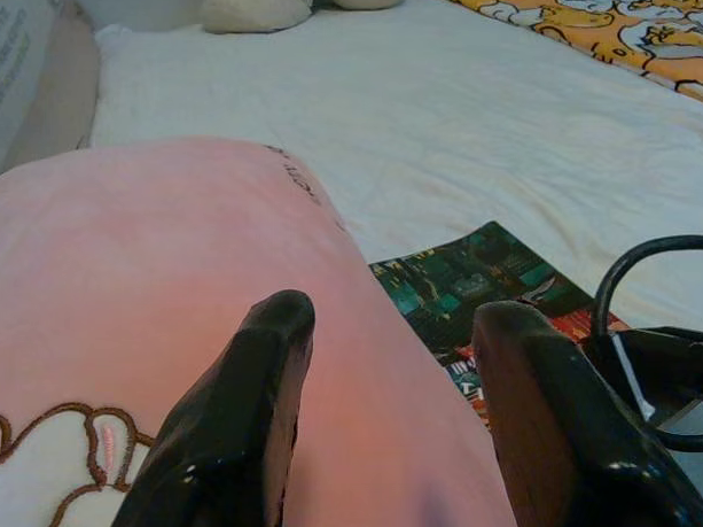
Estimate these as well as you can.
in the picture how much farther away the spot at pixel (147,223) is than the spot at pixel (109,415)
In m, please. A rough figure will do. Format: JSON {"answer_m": 0.08}
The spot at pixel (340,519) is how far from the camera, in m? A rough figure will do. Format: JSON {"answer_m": 0.14}
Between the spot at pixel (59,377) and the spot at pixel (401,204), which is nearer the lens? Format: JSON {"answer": "spot at pixel (59,377)"}
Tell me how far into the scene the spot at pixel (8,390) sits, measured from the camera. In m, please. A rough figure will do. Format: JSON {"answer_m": 0.15}
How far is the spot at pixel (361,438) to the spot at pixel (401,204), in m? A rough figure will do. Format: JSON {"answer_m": 0.35}
